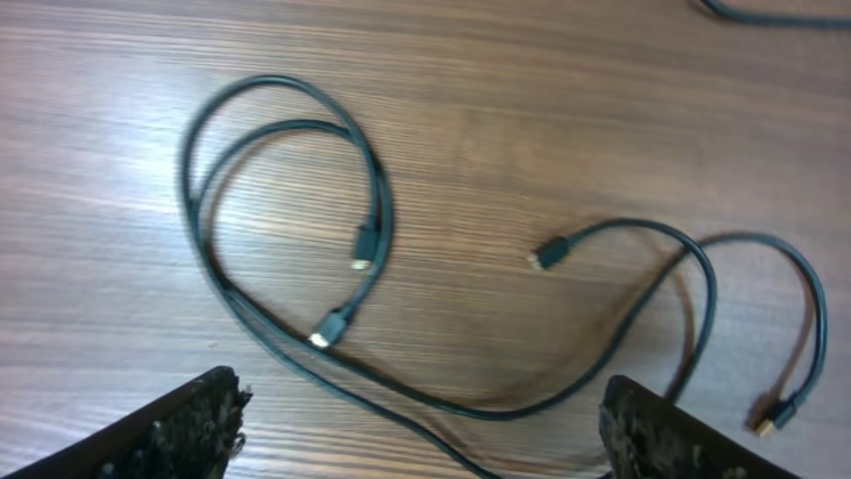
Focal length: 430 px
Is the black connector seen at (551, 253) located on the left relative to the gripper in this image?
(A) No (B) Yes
(A)

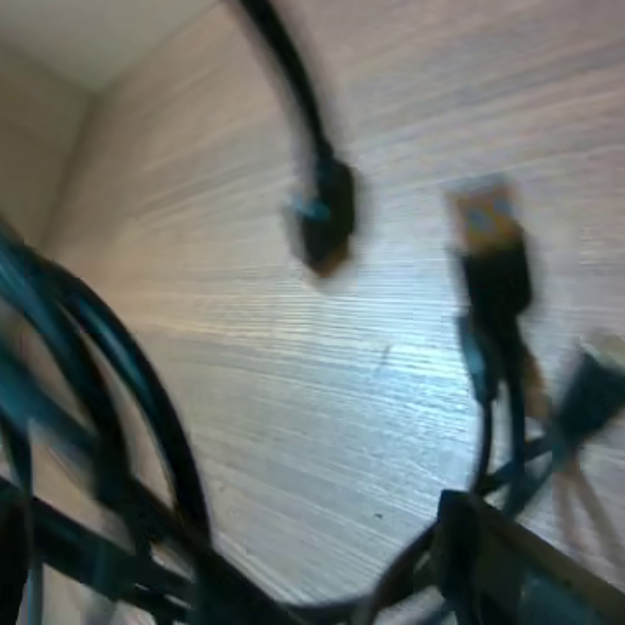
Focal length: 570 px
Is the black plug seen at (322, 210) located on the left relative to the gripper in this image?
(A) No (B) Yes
(A)

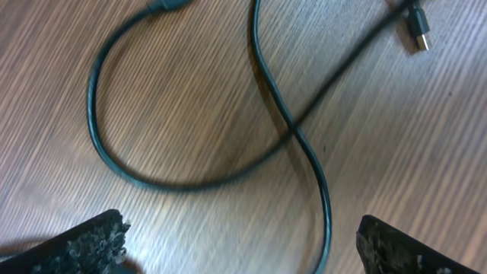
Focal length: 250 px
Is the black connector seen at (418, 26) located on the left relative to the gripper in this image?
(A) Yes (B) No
(B)

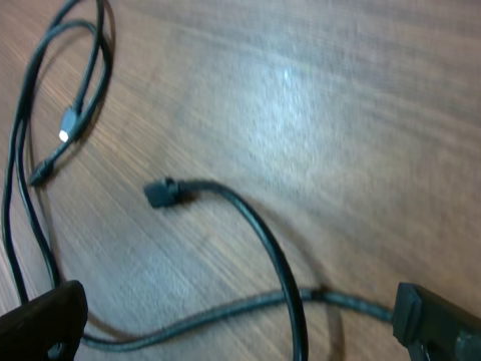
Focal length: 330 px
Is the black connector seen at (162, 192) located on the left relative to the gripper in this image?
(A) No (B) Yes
(B)

